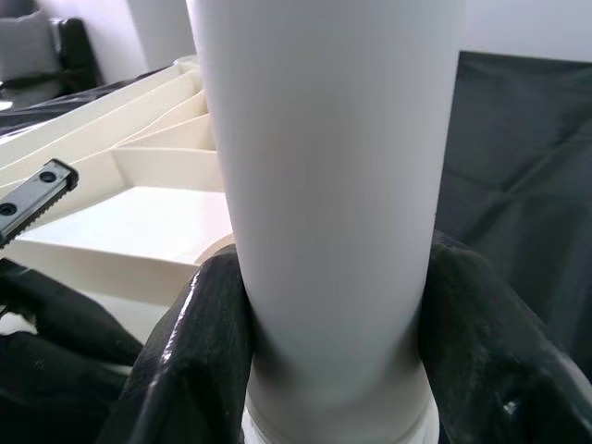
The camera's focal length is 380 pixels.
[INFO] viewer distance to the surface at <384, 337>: 7 centimeters
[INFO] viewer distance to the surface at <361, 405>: 7 centimeters
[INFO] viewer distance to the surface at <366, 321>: 6 centimeters
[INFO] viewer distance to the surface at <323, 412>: 8 centimeters
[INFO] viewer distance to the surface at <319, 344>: 7 centimeters
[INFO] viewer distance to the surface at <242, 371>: 7 centimeters
